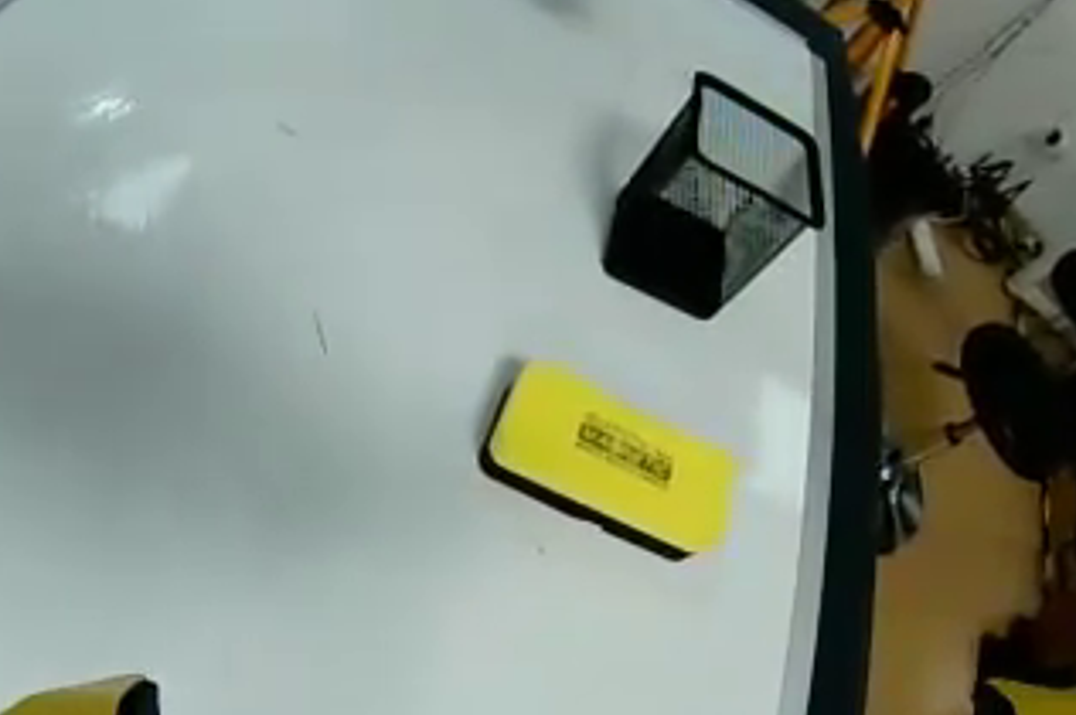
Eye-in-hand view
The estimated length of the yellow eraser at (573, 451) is 0.11 meters.
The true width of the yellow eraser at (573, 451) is 0.05 meters.
